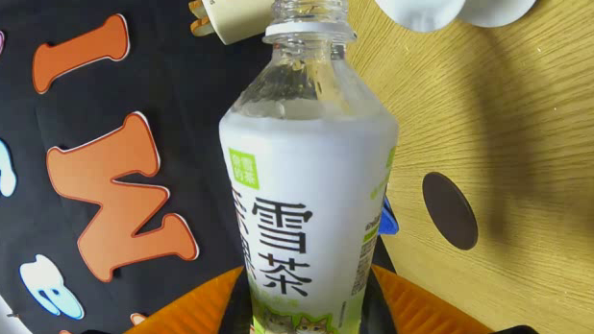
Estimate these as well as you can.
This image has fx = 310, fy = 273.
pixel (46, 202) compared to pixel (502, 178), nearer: pixel (502, 178)
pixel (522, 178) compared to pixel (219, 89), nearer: pixel (522, 178)
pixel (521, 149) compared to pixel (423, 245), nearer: pixel (521, 149)
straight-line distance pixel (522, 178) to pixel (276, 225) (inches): 6.8
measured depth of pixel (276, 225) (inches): 3.6
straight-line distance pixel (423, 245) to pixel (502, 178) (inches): 12.1
